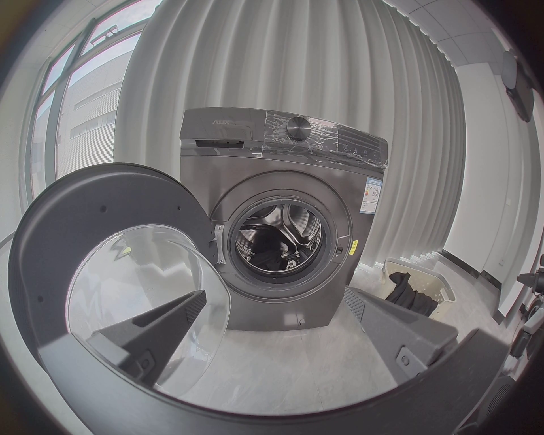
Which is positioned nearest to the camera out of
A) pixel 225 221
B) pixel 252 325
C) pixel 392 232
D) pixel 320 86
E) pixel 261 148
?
pixel 261 148

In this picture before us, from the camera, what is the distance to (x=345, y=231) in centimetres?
43.5

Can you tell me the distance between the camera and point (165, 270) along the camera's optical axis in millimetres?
200

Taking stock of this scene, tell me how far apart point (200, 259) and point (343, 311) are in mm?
847

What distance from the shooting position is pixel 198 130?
0.30 metres

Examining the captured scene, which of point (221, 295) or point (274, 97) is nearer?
point (221, 295)

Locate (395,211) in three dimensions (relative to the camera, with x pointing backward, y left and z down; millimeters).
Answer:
(-1001, -1034, -44)

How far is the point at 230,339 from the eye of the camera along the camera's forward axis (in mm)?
517

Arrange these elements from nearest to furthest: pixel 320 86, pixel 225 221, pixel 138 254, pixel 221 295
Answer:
pixel 138 254 → pixel 221 295 → pixel 225 221 → pixel 320 86

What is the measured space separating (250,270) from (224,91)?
32.89 inches

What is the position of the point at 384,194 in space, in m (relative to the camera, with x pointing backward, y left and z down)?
(-0.936, -0.847, -0.167)

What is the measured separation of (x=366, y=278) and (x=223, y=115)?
1326mm

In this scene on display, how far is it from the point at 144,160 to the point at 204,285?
30.88 inches

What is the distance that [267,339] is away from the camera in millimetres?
540

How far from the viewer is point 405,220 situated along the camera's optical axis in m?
1.04

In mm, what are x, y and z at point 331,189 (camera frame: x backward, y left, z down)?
(-385, -164, -76)

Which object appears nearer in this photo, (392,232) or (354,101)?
(354,101)

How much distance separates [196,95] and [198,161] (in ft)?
1.83

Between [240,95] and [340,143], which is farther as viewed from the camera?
[240,95]

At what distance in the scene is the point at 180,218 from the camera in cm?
24.3

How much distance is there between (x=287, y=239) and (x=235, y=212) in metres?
0.44

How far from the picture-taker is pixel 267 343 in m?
0.53

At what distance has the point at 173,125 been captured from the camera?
59.5cm
